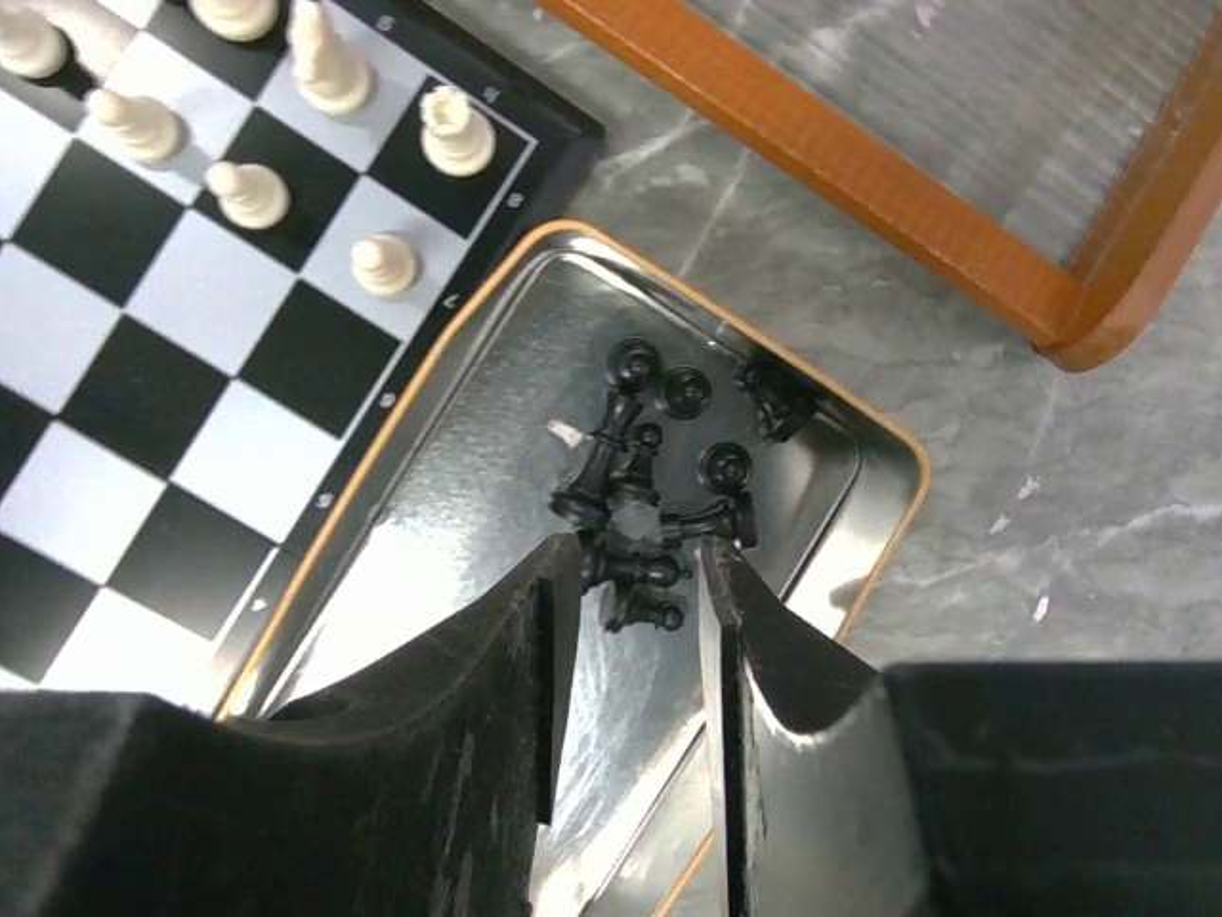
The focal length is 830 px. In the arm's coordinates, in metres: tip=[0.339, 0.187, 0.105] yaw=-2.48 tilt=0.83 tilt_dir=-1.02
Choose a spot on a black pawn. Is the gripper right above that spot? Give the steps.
Black pawn: at (634, 476)
Spot straight below the gripper: (616, 505)
Gap right in the image ~ 0.005 m
Gap up in the image ~ 0.009 m
Image right, in the arm's axes = (cos(yaw), sin(yaw)) = (cos(-2.48), sin(-2.48)) = (-0.789, -0.614)
Image up, in the arm's axes = (-sin(yaw), cos(yaw)) = (0.614, -0.789)
Move = gap right * image right + gap up * image up = 0.005 * (-0.789, -0.614) + 0.009 * (0.614, -0.789) = (0.002, -0.010) m
Goal = tip + move = (0.339, 0.187) + (0.002, -0.010) = (0.341, 0.177) m
Distance to move = sqrt(0.002**2 + (-0.010)**2) = 0.010 m
Lined up (within 0.02 m)? 0.010 < 0.02, so yes
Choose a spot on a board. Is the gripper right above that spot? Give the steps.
Board: at (128, 363)
Spot straight below the gripper: (616, 505)
Gap right in the image ~ -0.126 m
Gap up in the image ~ 0.038 m
Image right, in the arm's axes = (cos(yaw), sin(yaw)) = (cos(-2.48), sin(-2.48)) = (-0.789, -0.614)
Image up, in the arm's axes = (-sin(yaw), cos(yaw)) = (0.614, -0.789)
Move = gap right * image right + gap up * image up = -0.126 * (-0.789, -0.614) + 0.038 * (0.614, -0.789) = (0.123, 0.047) m
Goal = tip + move = (0.339, 0.187) + (0.123, 0.047) = (0.462, 0.234) m
Distance to move = sqrt(0.123**2 + 0.047**2) = 0.132 m
Lined up (within 0.02 m)? 0.132 >= 0.02, so no
